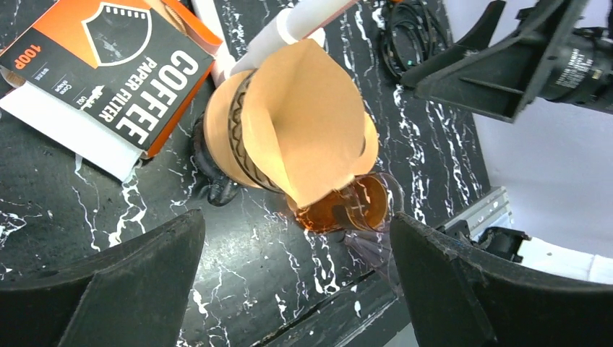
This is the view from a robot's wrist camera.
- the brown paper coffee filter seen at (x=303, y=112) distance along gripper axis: 142mm
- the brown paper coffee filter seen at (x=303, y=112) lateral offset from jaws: right: 4mm
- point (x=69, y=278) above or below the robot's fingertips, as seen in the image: below
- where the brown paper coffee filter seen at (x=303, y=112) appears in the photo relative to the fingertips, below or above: above
